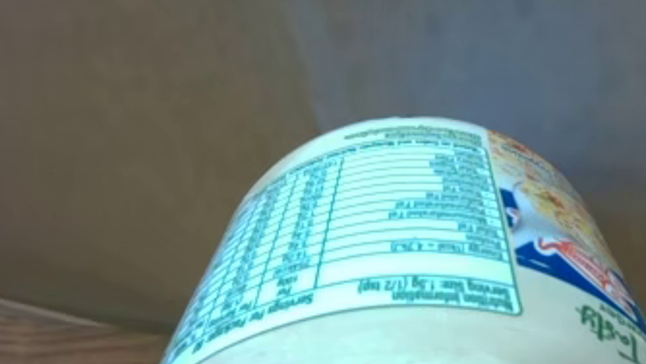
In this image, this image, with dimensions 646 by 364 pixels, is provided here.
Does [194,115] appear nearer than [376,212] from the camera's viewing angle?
No

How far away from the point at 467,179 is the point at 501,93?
0.372 feet

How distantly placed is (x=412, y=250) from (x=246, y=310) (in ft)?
0.067

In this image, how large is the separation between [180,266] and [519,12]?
0.763 feet

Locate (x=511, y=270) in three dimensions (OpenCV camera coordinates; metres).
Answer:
(0.022, 0.010, 0.071)

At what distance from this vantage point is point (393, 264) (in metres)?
0.071

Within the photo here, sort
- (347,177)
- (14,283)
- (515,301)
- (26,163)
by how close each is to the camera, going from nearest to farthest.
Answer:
(515,301)
(347,177)
(26,163)
(14,283)

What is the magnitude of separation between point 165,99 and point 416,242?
0.196 meters

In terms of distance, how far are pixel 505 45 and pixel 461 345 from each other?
137 mm

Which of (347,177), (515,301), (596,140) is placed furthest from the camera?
(596,140)

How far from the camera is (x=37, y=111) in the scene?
29.1 cm

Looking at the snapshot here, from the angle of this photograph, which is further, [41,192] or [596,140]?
[41,192]

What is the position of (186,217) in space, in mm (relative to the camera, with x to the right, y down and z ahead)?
(-61, 17, 307)

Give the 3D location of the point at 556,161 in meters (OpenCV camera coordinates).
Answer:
(0.078, -0.007, 0.200)

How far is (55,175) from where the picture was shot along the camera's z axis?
1.064 ft

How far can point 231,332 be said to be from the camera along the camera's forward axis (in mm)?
73

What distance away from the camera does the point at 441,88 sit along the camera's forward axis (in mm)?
198

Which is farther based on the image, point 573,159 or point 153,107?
point 153,107

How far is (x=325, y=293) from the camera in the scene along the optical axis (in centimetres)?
7.0

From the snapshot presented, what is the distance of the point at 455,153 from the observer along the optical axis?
93mm

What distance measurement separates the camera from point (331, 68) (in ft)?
0.691

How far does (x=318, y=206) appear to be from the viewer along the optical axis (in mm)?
87

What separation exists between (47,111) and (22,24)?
45 millimetres
